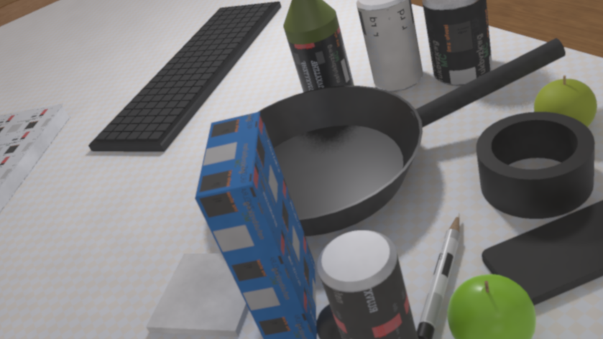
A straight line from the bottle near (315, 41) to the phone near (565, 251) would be 38.3 cm long.
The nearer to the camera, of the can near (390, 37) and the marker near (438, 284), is the marker.
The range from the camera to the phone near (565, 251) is 51.2 cm.
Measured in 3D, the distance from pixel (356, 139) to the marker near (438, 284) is 25.6 cm.
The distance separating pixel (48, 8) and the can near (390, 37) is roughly 111.0 cm.
